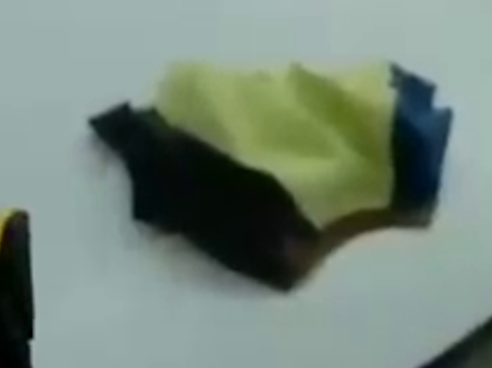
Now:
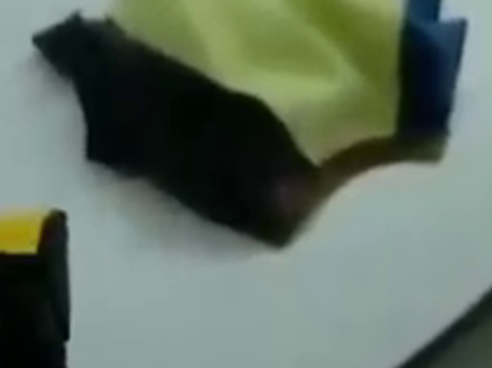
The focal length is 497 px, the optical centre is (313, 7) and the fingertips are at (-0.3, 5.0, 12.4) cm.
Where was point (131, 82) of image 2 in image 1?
[172, 160]
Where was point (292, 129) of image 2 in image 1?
[299, 199]
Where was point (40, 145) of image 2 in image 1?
[91, 206]
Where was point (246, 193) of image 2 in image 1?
[260, 250]
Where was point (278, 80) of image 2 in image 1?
[288, 160]
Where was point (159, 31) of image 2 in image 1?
[194, 122]
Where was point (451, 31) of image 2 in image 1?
[438, 119]
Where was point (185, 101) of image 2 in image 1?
[213, 175]
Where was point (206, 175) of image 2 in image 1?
[227, 234]
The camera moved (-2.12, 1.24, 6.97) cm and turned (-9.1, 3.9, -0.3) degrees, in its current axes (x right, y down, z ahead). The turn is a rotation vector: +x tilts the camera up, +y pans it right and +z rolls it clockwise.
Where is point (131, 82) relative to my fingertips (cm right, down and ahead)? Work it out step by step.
Match in image 1: (172, 160)
Lens distortion: too large to triangulate
Depth by eye ~ 23.6 cm
Right of the camera ~ -9.1 cm
Down from the camera ~ 3.8 cm
Offset = (right, down, depth) - fingertips = (-9.1, 3.8, 23.6) - (-0.3, 5.0, 12.4) = (-8.8, -1.2, 11.2) cm
Between the fingers? no
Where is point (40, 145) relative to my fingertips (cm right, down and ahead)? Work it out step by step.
Match in image 1: (91, 206)
Lens distortion: too large to triangulate
Depth by eye ~ 25.2 cm
Right of the camera ~ -16.0 cm
Down from the camera ~ 8.1 cm
Offset = (right, down, depth) - fingertips = (-16.0, 8.1, 25.2) - (-0.3, 5.0, 12.4) = (-15.7, 3.1, 12.8) cm
Between the fingers? no
